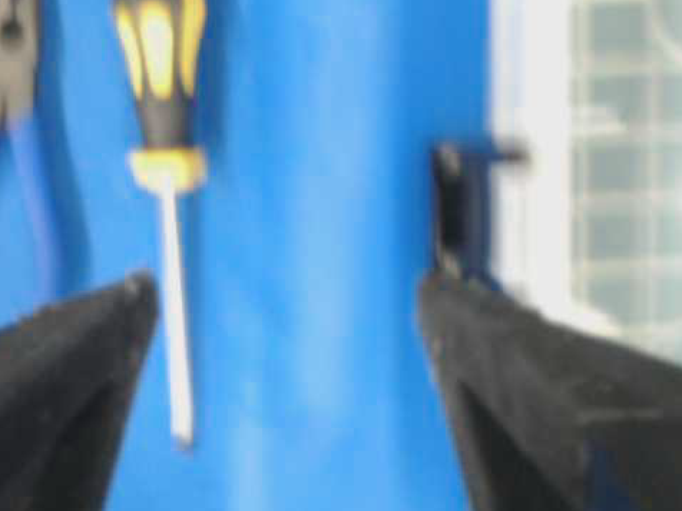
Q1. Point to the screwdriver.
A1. <161, 116>

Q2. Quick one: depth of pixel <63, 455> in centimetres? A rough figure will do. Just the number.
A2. 12

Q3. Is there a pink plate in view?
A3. No.

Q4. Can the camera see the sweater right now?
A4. No.

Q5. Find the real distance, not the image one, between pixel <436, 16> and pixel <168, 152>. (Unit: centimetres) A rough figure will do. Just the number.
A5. 10

